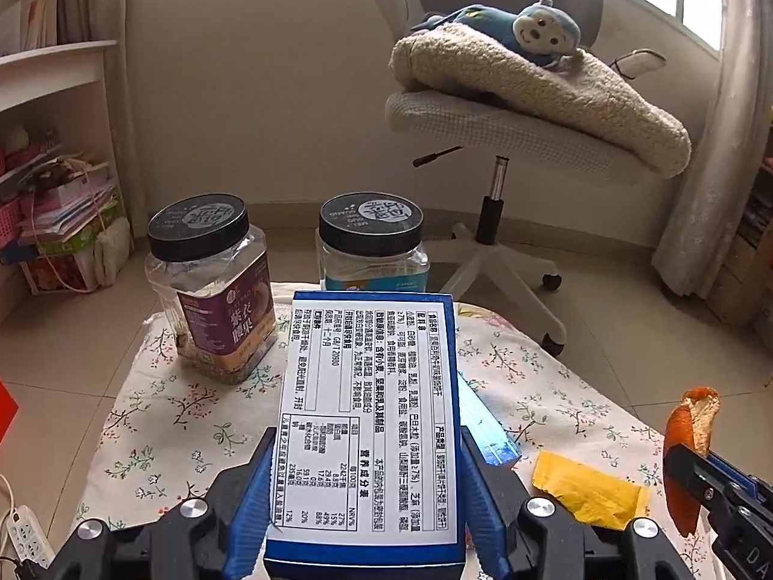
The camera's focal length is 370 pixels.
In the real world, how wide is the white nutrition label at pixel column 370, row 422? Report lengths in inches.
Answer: 2.0in
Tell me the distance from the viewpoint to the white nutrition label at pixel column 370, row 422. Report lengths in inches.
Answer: 4.2in
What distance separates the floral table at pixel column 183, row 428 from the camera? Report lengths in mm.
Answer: 315mm
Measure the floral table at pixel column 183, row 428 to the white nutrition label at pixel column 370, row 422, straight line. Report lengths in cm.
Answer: 27.7cm
